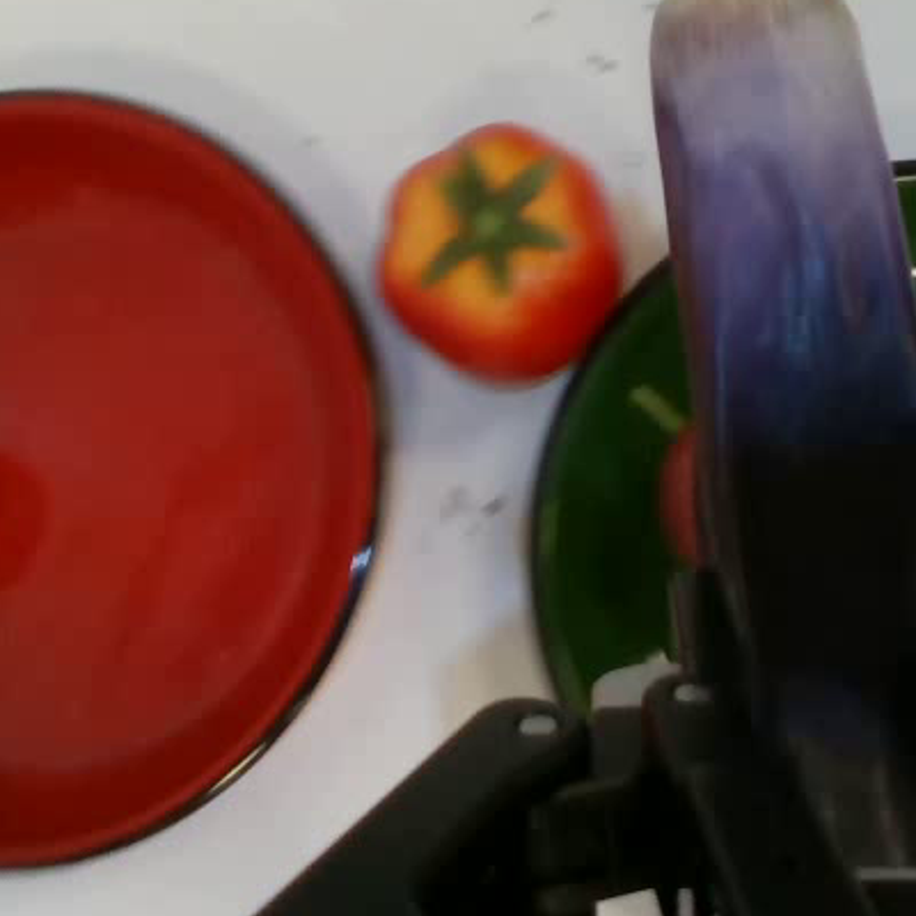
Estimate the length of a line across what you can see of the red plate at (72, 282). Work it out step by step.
Physical span ≈ 23.0 cm
Edge pixels: (106, 101), (106, 846)
Span in the image = 846 - 101 = 745 px
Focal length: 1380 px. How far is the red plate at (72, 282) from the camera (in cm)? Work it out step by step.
Depth = focal length * physical span / span in the image = 1380 * 23.0 / 745 = 42.6 cm
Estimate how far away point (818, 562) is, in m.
0.15
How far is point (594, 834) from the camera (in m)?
0.13
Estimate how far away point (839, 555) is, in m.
0.15
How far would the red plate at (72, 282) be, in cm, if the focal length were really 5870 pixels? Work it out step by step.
Depth = focal length * physical span / span in the image = 5870 * 23.0 / 745 = 181.2 cm
